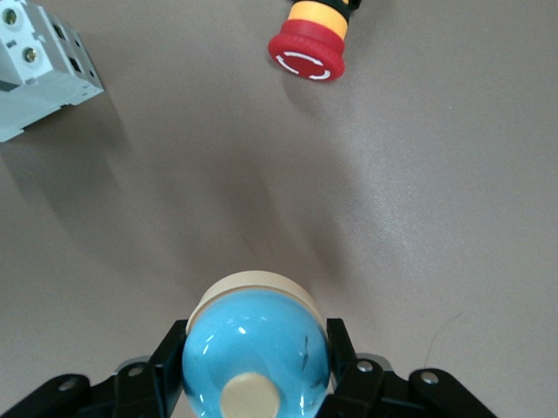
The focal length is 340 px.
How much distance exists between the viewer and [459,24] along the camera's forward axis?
170mm

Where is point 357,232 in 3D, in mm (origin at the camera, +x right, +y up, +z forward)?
(43, -13, 190)

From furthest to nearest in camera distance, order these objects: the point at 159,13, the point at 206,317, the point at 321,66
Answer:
the point at 159,13, the point at 321,66, the point at 206,317

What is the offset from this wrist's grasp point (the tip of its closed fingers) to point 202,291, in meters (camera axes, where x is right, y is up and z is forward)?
(-0.036, 0.011, 0.038)

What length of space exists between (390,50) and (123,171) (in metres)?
0.162

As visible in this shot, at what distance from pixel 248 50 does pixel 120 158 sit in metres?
0.095

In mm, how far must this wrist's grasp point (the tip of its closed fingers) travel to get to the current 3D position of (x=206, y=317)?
42

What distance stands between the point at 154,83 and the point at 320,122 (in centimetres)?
9.5

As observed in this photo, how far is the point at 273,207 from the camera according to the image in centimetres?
19.1

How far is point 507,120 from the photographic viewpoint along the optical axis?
0.573 feet

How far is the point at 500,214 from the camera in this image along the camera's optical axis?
7.15 inches

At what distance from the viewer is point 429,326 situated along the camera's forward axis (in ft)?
0.635

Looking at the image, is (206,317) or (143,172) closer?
(206,317)

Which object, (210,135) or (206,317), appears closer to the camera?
(206,317)

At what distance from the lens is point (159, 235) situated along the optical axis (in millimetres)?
199

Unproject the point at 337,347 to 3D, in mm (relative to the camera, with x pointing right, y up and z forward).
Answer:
(22, -52, 128)

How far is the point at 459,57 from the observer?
0.565 ft

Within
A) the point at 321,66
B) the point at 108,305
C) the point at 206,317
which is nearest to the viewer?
the point at 206,317

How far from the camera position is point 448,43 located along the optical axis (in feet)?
0.564

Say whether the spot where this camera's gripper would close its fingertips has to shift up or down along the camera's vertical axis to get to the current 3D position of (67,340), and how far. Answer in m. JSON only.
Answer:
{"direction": "down", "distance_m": 0.024}

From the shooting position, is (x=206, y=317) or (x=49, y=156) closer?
(x=206, y=317)

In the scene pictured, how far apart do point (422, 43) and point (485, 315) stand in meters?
0.154

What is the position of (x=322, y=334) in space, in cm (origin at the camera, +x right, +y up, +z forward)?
(1.6, -4.9, 13.1)

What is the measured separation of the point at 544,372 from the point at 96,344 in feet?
0.884

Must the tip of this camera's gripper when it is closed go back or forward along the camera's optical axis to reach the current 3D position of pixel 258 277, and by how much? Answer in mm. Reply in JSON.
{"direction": "back", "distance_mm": 18}

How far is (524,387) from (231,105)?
23.2 centimetres

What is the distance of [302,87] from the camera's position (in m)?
0.182
